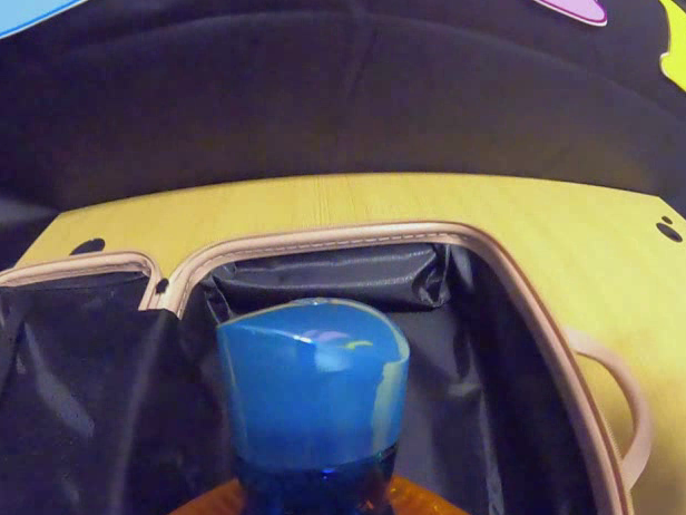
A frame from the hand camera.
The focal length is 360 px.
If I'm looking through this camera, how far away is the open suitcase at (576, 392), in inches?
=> 5 inches
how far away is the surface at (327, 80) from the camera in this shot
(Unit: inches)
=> 13 inches
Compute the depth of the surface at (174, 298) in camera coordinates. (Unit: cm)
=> 21 centimetres
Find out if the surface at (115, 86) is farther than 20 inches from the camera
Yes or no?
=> no
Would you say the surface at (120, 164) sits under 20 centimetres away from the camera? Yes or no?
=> no
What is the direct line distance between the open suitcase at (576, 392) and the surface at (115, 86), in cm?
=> 48 centimetres
